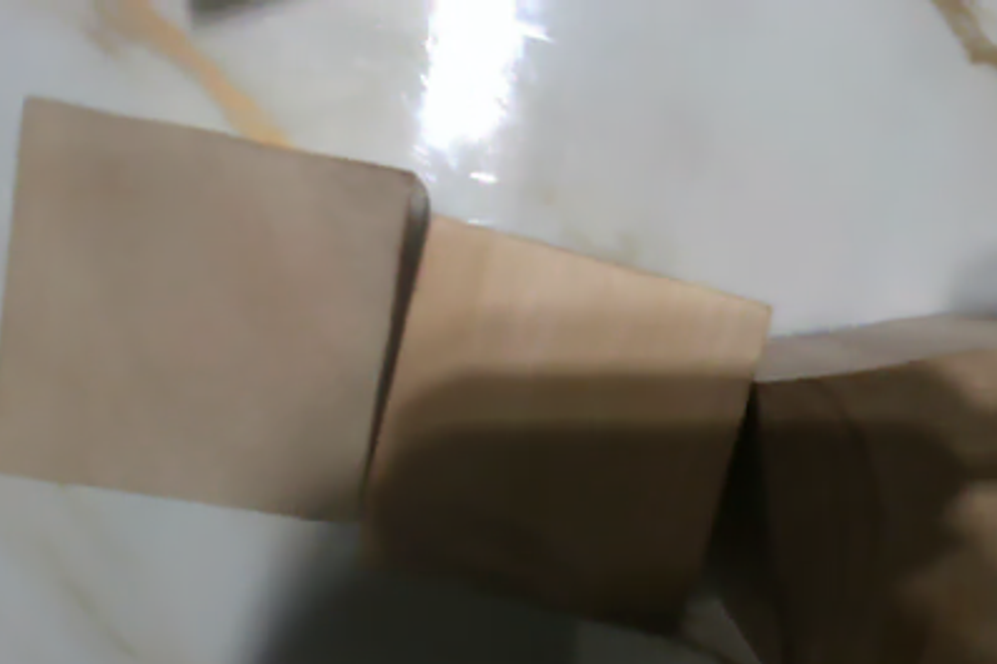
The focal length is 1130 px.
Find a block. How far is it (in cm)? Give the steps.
Location: (574, 372)
Edge pixels: (391, 385), (725, 473)
Apparent span = √((725 - 391)² + (473 - 385)²) = 345 px
Physical span ≈ 5.7 cm
Distance from the camera = focal length × physical span / apparent span = 1130 × 5.7 / 345 = 18.7 cm
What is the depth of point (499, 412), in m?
0.185
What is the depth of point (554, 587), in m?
0.191
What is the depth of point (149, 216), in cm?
17.3
